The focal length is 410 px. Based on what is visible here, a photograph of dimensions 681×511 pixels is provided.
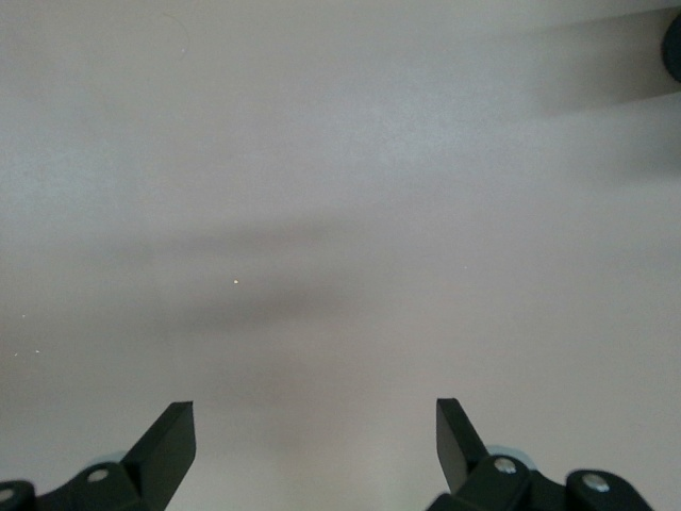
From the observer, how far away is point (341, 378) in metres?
0.592

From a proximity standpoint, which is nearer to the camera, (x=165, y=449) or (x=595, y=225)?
(x=165, y=449)

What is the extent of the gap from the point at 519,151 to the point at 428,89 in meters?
0.141

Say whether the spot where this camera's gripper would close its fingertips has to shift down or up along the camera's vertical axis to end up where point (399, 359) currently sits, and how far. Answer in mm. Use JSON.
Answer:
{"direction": "down", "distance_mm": 85}

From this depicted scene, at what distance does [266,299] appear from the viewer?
22.52 inches

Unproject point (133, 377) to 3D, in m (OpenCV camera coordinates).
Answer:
(-0.308, 0.177, 0.601)

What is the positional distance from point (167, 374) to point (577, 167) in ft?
2.069

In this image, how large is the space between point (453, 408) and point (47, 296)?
636 mm

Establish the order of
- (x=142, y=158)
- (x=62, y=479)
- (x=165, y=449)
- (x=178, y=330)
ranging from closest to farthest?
(x=165, y=449)
(x=142, y=158)
(x=178, y=330)
(x=62, y=479)

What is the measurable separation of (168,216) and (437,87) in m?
0.388

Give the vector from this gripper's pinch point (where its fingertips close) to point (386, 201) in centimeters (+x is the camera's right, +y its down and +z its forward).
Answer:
(6.8, -13.2, 37.7)

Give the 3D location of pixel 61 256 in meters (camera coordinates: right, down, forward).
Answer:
(-0.392, -0.002, 0.568)

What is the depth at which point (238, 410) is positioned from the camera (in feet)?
1.990

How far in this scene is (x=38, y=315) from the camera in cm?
58.6

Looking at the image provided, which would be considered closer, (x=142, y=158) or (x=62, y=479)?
(x=142, y=158)

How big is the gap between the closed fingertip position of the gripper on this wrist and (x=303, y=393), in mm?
459

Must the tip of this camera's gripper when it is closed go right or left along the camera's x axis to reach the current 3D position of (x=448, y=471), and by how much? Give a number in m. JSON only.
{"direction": "right", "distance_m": 0.045}

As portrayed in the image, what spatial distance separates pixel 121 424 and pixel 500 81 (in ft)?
2.353

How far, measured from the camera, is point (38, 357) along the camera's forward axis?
0.599 metres

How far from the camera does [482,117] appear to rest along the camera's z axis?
20.32 inches

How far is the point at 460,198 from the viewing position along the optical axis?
537 millimetres

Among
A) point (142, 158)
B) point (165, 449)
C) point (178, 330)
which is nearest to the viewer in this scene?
point (165, 449)

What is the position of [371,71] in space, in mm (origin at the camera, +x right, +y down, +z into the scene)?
(36, -230, 509)

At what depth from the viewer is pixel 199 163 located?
0.537m

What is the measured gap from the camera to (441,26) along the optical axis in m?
0.497

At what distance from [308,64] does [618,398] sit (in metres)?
0.629
